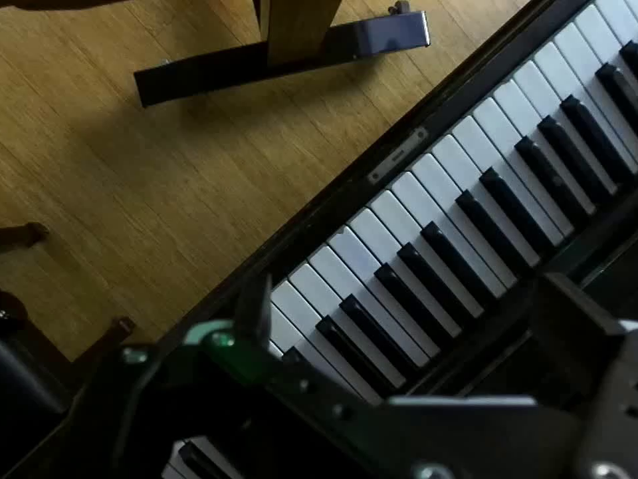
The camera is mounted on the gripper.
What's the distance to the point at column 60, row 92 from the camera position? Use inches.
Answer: The point at column 60, row 92 sits about 42.8 in away.
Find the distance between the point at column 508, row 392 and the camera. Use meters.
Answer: Maybe 0.439 m.
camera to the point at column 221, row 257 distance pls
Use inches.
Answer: It's about 45.8 in away.
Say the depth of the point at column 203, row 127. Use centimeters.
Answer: Its depth is about 113.2 cm.
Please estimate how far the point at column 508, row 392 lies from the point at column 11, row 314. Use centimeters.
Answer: approx 65.7 cm
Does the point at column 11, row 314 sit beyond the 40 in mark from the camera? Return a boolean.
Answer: False
